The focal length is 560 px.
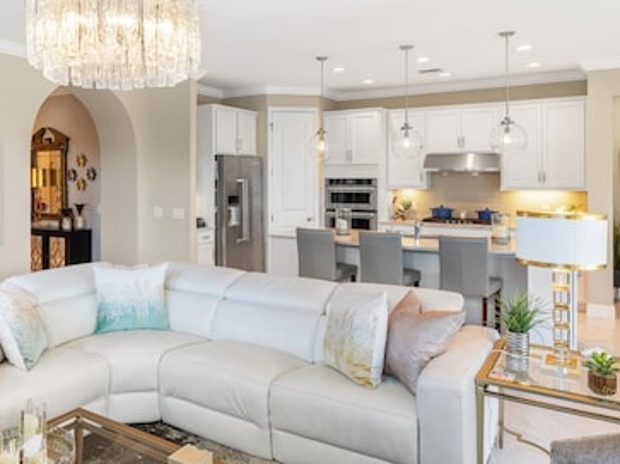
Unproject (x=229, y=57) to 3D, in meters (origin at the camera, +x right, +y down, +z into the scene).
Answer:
(-0.83, -1.81, 5.61)

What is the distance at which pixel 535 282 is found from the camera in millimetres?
4866

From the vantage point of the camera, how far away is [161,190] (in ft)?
20.5

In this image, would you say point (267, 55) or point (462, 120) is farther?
point (462, 120)

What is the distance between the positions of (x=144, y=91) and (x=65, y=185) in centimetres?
198

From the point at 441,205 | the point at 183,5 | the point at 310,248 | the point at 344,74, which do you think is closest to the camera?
the point at 183,5

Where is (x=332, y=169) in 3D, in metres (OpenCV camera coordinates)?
(0.29, -0.90, 8.02)

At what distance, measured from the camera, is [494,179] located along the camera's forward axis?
7692 mm

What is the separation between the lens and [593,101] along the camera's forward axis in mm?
6428

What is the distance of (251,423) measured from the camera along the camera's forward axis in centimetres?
303

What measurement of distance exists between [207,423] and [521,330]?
1.71 m

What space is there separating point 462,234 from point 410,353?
4491mm

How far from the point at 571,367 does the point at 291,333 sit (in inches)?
57.3

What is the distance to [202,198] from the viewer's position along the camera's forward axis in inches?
268

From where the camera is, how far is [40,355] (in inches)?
120

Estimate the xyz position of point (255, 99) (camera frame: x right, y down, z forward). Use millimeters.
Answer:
(-758, -1820, 7543)

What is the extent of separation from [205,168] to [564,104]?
4.26m

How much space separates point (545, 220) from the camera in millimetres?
2895

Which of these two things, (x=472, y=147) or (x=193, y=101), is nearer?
(x=193, y=101)

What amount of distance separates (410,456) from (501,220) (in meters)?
4.37

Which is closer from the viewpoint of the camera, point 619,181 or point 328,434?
point 328,434

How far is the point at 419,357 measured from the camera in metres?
2.82

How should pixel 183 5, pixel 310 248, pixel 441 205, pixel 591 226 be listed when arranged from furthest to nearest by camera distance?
pixel 441 205 > pixel 310 248 > pixel 591 226 > pixel 183 5
